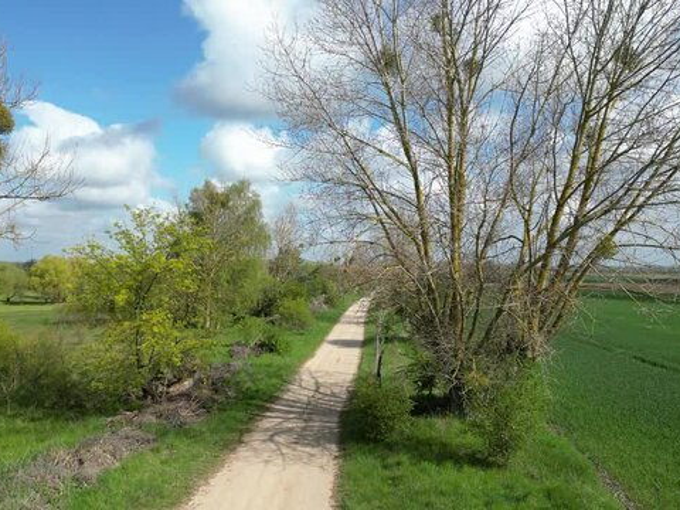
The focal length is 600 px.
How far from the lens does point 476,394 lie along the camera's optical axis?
13.7 meters

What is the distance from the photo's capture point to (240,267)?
114 feet

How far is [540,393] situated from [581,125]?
5.68 meters

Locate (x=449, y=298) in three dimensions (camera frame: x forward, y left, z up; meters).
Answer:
(15.18, -2.72, -1.07)

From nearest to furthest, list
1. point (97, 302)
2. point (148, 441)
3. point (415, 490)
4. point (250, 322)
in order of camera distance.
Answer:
point (415, 490) < point (148, 441) < point (97, 302) < point (250, 322)

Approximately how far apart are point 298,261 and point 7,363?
30855 mm

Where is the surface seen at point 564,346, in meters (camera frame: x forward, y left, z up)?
(40.58, -14.74, -6.01)

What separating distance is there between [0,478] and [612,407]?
18867 millimetres

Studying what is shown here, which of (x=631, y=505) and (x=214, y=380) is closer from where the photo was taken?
(x=631, y=505)

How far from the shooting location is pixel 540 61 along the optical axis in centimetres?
1332

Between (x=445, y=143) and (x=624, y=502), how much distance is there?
27.3 ft

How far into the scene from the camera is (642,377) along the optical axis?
28396 millimetres

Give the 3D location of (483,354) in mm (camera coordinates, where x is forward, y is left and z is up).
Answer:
(14369, -3362, -2343)

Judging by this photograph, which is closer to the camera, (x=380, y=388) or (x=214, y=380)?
(x=380, y=388)

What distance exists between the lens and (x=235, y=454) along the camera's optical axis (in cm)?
1210

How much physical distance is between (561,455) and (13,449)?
12.4 metres

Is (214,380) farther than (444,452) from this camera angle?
Yes

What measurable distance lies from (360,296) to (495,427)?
6.54 meters

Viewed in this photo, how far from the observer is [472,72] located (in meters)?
13.9

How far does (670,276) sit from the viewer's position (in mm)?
12792

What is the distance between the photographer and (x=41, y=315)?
1922 inches

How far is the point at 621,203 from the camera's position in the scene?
13.4 meters

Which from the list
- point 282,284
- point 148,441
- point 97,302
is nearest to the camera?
point 148,441
